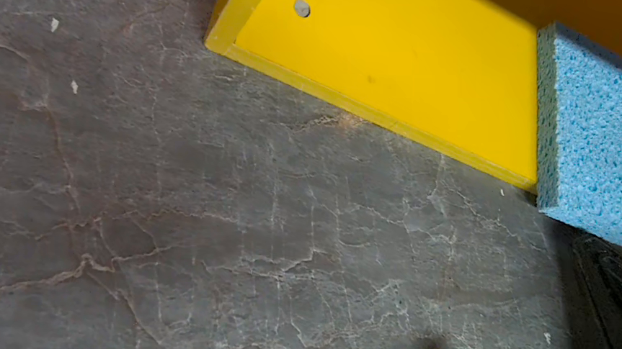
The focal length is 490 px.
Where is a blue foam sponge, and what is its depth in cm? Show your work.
Pixel: (593, 180)
Opposite edges: (594, 42), (594, 233)
Size in the image = 233 - 42 = 191 px
True size ≈ 12.0 cm
Depth = focal length * true size / size in the image = 490 * 12.0 / 191 = 30.8 cm
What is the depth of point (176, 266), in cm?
21.3
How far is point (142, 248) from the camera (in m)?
0.210
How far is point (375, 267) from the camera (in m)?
0.249
